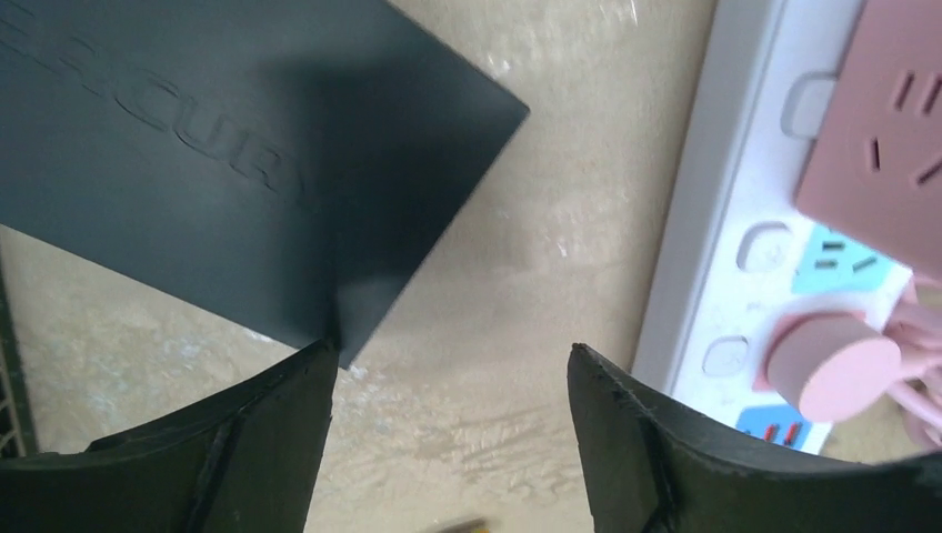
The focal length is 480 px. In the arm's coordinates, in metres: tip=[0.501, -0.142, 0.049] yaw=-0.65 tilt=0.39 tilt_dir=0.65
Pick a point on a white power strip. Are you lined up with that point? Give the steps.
White power strip: pixel (737, 235)
Where the gripper would land: (446, 299)
Error right in the image ≈ 0.085 m
Error up in the image ≈ 0.035 m
Image right, in the arm's axes = (cos(yaw), sin(yaw)) = (cos(-0.65), sin(-0.65)) = (0.796, -0.605)
Image up, in the arm's axes = (-sin(yaw), cos(yaw)) = (0.605, 0.796)
Move = error right · image right + error up · image up = 0.085 · (0.796, -0.605) + 0.035 · (0.605, 0.796) = (0.089, -0.024) m
New position = tip + move = (0.501, -0.142) + (0.089, -0.024) = (0.590, -0.166) m
Length of the move = √(0.089² + (-0.024)²) = 0.092 m
Lined up (within 0.02 m)? 0.092 ≥ 0.02, so no
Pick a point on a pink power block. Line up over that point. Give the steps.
Pink power block: pixel (871, 182)
Where the gripper would land: (446, 299)
Error right in the image ≈ 0.100 m
Error up in the image ≈ 0.057 m
Image right, in the arm's axes = (cos(yaw), sin(yaw)) = (cos(-0.65), sin(-0.65)) = (0.796, -0.605)
Image up, in the arm's axes = (-sin(yaw), cos(yaw)) = (0.605, 0.796)
Move = error right · image right + error up · image up = 0.100 · (0.796, -0.605) + 0.057 · (0.605, 0.796) = (0.114, -0.015) m
New position = tip + move = (0.501, -0.142) + (0.114, -0.015) = (0.615, -0.157) m
Length of the move = √(0.114² + (-0.015)²) = 0.115 m
Lined up already (within 0.02 m)? 0.115 ≥ 0.02, so no
